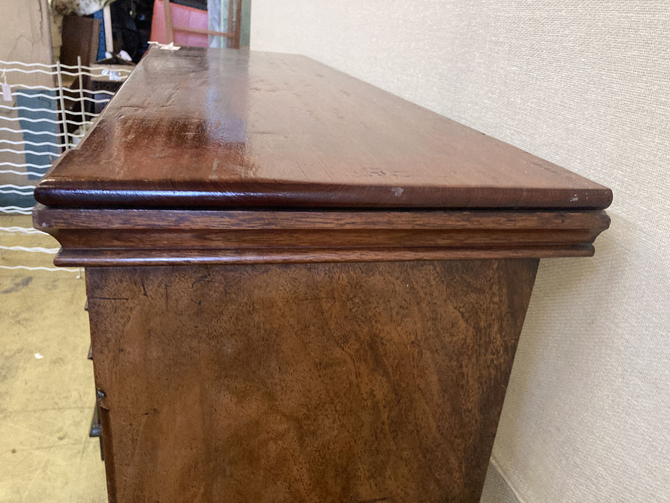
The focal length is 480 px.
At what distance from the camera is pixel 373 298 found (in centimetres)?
42

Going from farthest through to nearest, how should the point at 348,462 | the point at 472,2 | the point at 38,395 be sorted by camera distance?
the point at 38,395
the point at 472,2
the point at 348,462

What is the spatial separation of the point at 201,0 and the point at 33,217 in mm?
4273

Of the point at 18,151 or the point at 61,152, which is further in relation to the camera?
the point at 61,152

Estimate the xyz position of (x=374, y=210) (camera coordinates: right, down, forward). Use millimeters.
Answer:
(29, -30, 353)

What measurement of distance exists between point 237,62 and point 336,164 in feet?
2.70

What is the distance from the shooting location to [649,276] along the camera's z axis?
1.36ft

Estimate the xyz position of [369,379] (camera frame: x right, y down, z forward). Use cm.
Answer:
(3, 12, 45)

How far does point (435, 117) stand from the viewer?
0.68 meters

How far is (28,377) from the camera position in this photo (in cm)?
131

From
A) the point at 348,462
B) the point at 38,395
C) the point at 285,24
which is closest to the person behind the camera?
the point at 348,462

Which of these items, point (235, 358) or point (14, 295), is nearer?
point (235, 358)

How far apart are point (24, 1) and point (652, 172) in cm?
271

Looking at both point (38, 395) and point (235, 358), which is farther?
point (38, 395)

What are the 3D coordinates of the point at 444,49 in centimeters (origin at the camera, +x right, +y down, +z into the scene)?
(17, -32, 76)

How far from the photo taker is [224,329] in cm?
39

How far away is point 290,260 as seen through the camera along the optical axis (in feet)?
1.17

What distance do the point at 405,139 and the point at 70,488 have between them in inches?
39.8

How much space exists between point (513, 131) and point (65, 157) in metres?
0.50

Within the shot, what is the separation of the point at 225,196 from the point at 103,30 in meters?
3.99

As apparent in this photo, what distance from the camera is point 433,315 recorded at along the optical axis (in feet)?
1.46

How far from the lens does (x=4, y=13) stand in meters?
2.21

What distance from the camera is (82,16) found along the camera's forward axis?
11.1 ft
